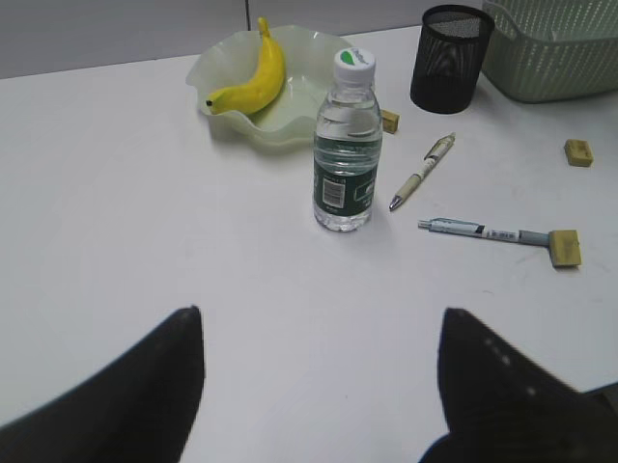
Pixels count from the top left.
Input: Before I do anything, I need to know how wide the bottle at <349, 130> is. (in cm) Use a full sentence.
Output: In reality, the bottle at <349, 130> is 5.5 centimetres wide.
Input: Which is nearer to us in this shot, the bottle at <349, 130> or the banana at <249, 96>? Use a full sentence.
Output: The bottle at <349, 130> and the banana at <249, 96> differ in depth, and the closer of them is the bottle.
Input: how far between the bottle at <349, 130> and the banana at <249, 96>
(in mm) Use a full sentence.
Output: Measured in 3D, the distance from the bottle at <349, 130> to the banana at <249, 96> is 207 millimetres.
